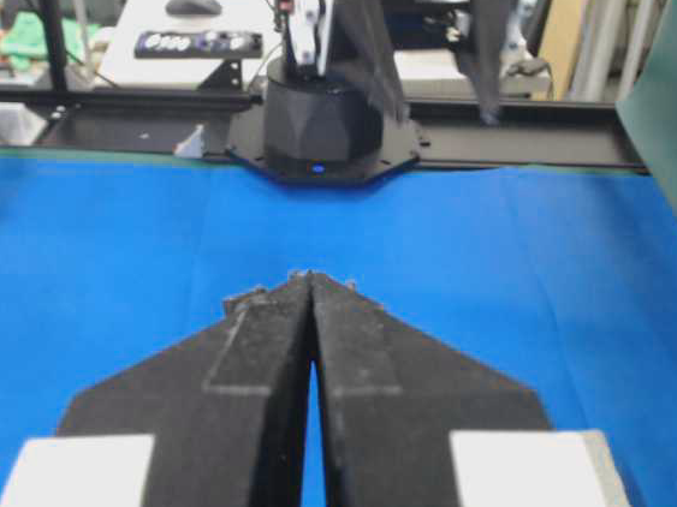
Checking the black metal rail at pixel (123, 93) against the spot at (118, 280), the one with less depth is the spot at (118, 280).
In the comparison between the spot at (206, 255) and the dark computer mouse at pixel (195, 3), the closer to the camera is the spot at (206, 255).
The depth of the spot at (146, 291) is 62.9cm.
The actual distance between the black metal rail at pixel (123, 93) and the spot at (158, 430) is close to 94.1cm.
In camera coordinates, the spot at (155, 16) has a depth of 136.4cm.
The spot at (366, 226) lies at roughly 71.8cm from the camera.
Of the spot at (609, 476) and the spot at (158, 430), the one in front from the camera's view is the spot at (158, 430).
